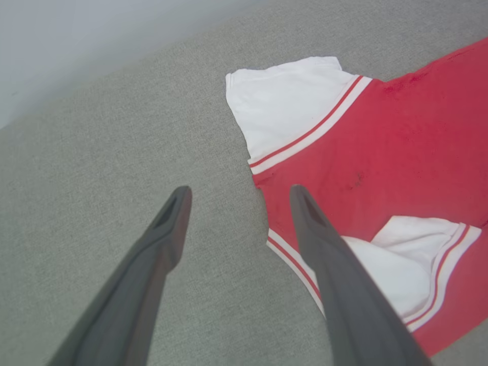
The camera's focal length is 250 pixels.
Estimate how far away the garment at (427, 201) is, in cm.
25.1
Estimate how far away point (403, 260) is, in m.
0.206
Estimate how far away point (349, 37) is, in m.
0.315
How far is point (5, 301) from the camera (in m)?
0.249
